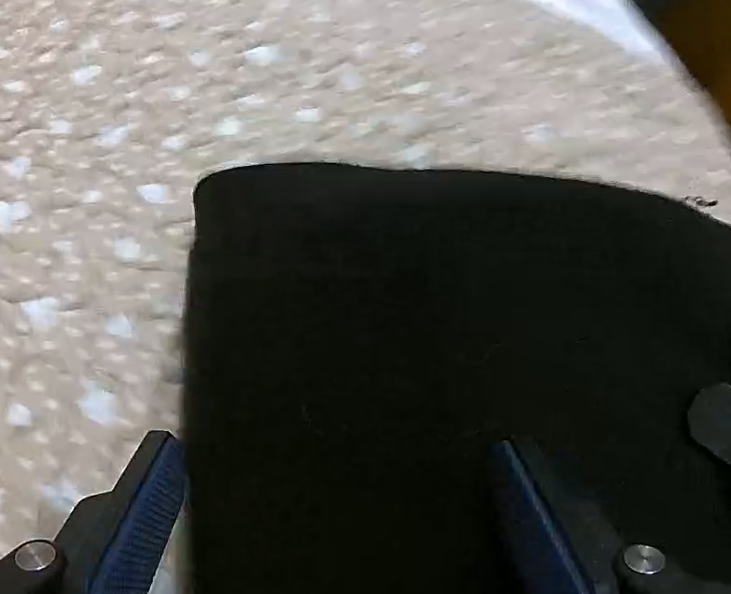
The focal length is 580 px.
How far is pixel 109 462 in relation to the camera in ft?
0.487

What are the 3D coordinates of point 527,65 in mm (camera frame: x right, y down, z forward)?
(124, -175, 401)

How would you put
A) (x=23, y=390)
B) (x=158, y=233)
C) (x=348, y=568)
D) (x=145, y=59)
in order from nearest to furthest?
(x=348, y=568) → (x=23, y=390) → (x=158, y=233) → (x=145, y=59)

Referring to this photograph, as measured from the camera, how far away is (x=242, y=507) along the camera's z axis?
0.120 metres

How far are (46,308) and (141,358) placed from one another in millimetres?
38

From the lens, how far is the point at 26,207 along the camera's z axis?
0.621ft

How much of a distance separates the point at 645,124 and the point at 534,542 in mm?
423

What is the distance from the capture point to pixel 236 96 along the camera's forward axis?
26.1 centimetres

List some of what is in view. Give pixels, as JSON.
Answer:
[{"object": "black pants", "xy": [465, 405]}]

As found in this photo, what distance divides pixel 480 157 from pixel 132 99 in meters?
0.181

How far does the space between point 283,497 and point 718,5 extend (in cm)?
324.6

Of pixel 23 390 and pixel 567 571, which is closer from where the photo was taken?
pixel 567 571

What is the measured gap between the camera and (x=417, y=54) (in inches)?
13.31

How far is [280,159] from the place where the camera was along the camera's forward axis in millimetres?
247

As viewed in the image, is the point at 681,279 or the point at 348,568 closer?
the point at 348,568

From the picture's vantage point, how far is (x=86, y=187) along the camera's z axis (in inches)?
8.05

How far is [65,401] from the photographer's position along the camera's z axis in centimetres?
15.4

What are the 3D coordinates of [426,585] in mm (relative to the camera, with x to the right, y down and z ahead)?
(14, 61, 112)
